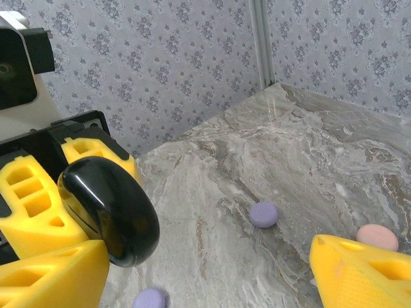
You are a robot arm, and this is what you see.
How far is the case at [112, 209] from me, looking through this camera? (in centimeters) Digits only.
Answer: 8.1
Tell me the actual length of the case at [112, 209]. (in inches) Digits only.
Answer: 1.6
